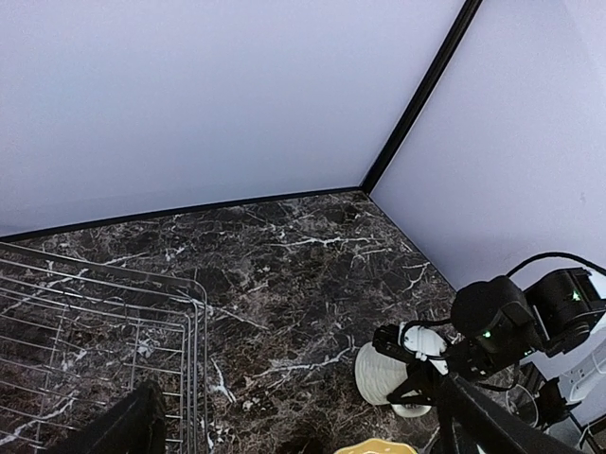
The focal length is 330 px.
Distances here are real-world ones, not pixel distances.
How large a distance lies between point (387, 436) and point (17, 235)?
0.687 m

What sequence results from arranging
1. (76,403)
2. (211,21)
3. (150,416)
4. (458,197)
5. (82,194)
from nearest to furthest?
(150,416)
(76,403)
(211,21)
(82,194)
(458,197)

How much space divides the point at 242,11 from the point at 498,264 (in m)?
0.799

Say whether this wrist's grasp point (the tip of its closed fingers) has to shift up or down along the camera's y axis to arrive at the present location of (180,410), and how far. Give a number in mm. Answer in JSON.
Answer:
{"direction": "down", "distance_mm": 176}

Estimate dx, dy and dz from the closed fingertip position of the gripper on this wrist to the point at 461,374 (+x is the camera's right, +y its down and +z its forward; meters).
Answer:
(0.189, 0.114, 0.221)

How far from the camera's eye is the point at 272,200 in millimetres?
744

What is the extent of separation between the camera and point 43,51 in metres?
0.285

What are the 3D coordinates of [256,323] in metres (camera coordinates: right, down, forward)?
(-0.061, 0.149, 0.494)

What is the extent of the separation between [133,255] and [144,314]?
112 millimetres

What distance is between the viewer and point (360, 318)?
580 mm

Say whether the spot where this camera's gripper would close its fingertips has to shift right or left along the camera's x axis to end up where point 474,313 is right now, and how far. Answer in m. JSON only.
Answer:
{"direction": "right", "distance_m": 0.168}

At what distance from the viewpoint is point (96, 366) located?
0.340 meters

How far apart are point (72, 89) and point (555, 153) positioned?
93.8 cm

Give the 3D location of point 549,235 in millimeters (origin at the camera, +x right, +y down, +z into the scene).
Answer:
(605, 19, 608)

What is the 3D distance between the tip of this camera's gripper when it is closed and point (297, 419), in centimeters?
37.1

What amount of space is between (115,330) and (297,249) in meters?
0.381

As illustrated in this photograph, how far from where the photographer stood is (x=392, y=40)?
623mm

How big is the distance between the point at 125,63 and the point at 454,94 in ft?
2.539

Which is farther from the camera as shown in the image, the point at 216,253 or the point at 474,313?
the point at 216,253

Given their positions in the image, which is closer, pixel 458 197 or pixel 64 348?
pixel 64 348

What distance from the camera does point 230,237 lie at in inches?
23.90

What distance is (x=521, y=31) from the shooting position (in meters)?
0.561

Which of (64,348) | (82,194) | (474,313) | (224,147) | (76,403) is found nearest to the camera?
(474,313)

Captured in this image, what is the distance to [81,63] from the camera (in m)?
0.333

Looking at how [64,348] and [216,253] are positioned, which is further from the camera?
[216,253]

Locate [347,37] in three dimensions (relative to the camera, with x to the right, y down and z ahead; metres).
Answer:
(0.101, -0.373, 0.556)

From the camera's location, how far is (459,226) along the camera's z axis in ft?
2.628
